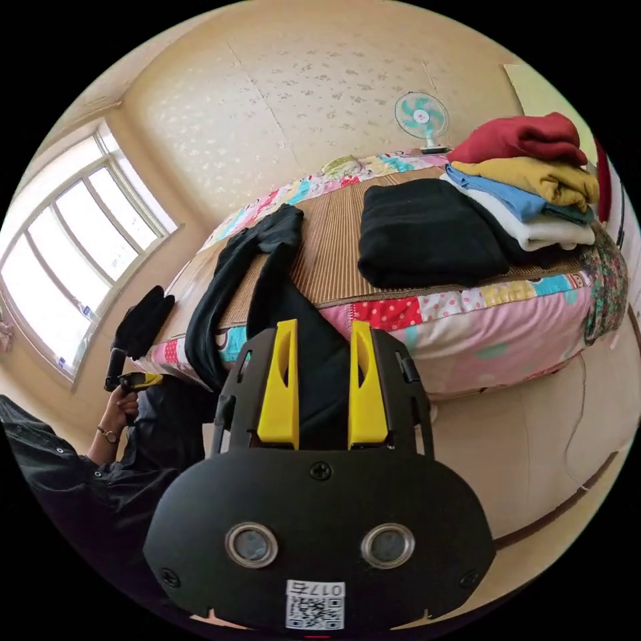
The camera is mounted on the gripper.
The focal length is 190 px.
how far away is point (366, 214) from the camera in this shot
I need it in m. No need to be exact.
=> 0.42 m
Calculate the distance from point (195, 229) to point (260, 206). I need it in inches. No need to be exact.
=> 43 in
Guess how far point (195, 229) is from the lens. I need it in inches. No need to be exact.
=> 70 in
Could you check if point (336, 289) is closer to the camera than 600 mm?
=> Yes
